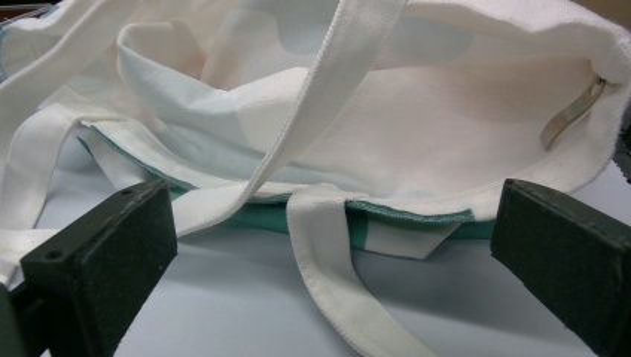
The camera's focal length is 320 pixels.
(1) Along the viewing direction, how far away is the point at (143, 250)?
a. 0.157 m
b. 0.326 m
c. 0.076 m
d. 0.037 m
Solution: c. 0.076 m
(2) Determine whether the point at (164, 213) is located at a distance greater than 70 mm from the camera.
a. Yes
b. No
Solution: a. Yes
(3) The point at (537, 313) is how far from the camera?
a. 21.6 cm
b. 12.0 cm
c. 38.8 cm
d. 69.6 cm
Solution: b. 12.0 cm
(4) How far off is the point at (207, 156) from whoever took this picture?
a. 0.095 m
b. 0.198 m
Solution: b. 0.198 m
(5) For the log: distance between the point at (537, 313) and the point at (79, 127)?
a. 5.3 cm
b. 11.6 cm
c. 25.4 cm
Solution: c. 25.4 cm
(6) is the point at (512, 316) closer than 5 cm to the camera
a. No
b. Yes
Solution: a. No
